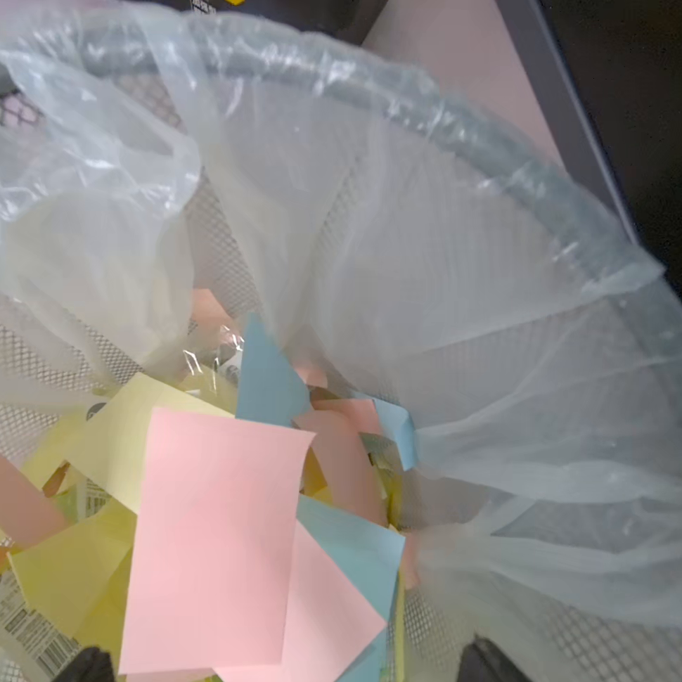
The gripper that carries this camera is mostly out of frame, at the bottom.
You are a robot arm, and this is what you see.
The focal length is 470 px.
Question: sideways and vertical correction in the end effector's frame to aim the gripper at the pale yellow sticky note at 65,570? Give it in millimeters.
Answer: 79 left, 40 down

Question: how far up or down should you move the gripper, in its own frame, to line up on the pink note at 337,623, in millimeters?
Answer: 42 down

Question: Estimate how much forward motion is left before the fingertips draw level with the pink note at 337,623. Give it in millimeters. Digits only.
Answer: 45

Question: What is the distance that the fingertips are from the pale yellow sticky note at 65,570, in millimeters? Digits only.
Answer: 109

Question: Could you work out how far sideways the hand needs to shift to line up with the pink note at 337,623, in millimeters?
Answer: 17 right

